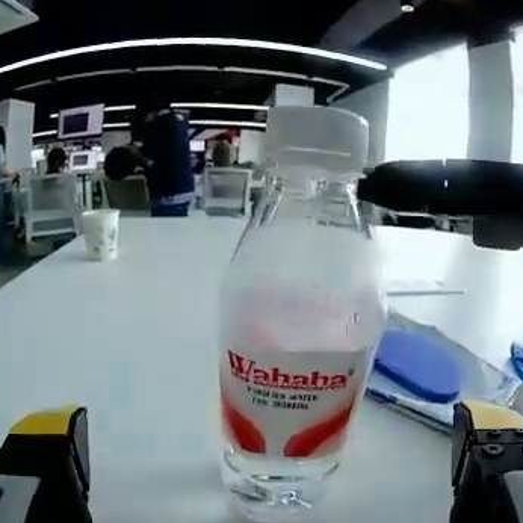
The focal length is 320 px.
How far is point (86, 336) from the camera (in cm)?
28.2
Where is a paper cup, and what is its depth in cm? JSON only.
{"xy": [100, 222], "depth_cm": 49.5}
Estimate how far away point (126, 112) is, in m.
4.86
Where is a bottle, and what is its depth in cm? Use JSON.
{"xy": [301, 309], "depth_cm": 8.7}
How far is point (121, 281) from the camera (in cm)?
42.8
